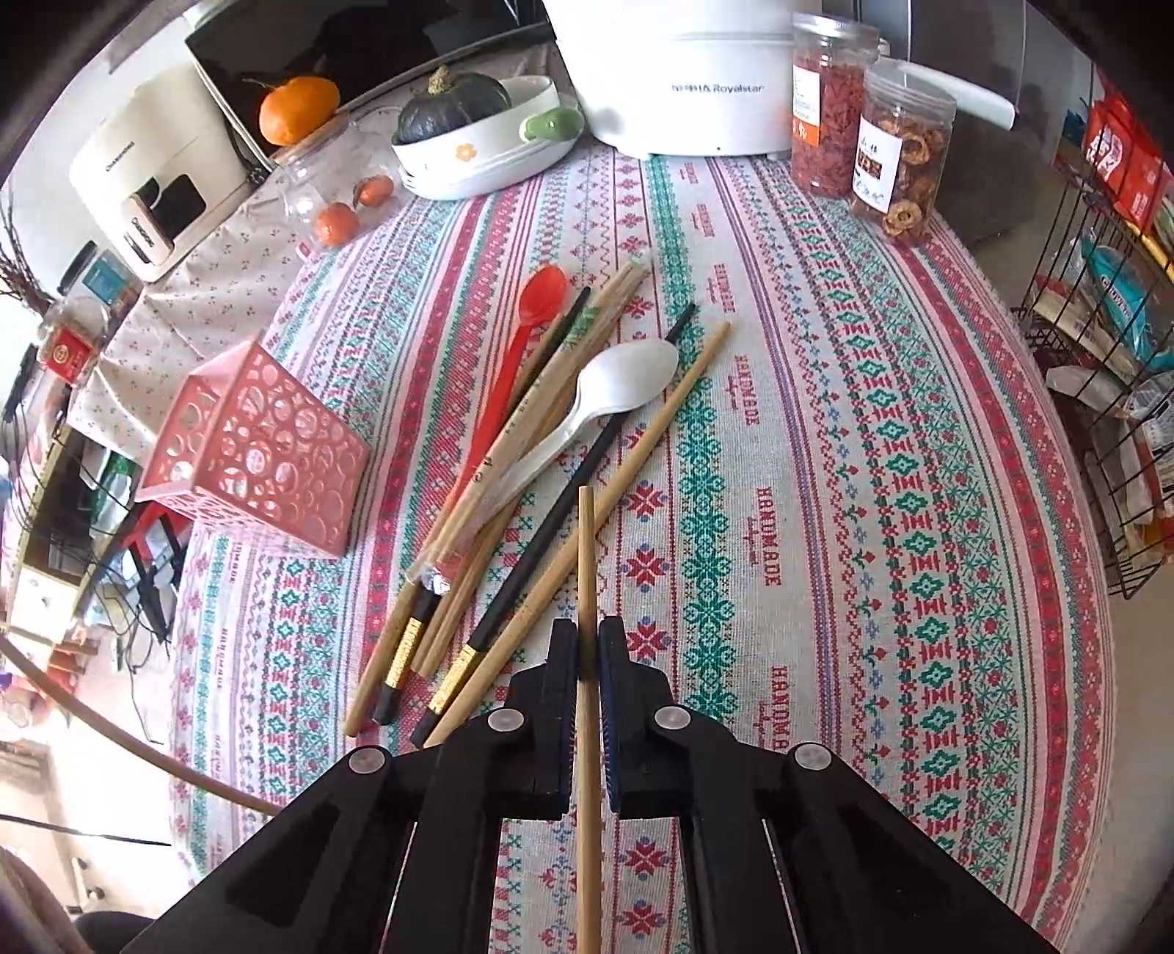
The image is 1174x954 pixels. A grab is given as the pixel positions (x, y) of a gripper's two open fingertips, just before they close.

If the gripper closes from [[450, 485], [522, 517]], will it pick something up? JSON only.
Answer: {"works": true}

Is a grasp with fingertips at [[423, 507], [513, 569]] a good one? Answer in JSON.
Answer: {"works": true}

